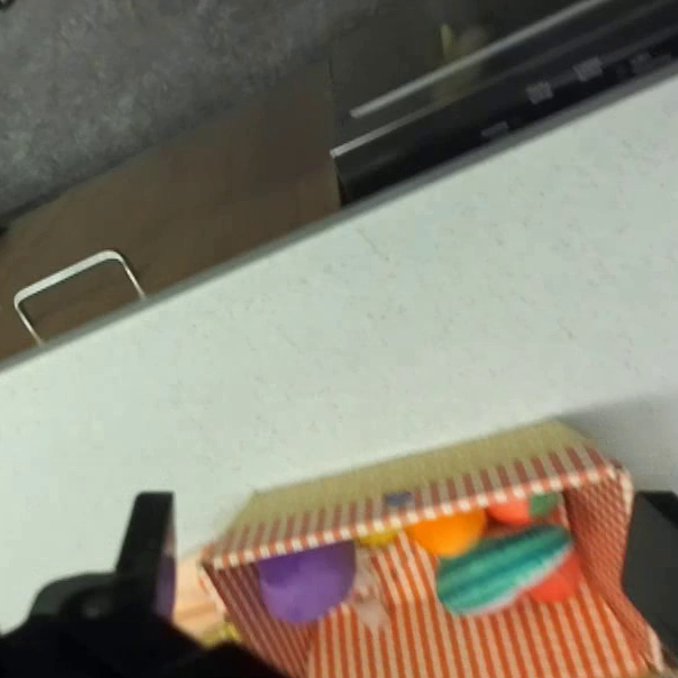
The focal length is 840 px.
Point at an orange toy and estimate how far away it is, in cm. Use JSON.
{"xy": [447, 535], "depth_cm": 56.0}
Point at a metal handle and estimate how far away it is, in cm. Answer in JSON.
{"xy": [36, 287], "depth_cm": 73.6}
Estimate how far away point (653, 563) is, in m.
0.149
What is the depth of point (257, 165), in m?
0.818
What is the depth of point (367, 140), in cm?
59.0
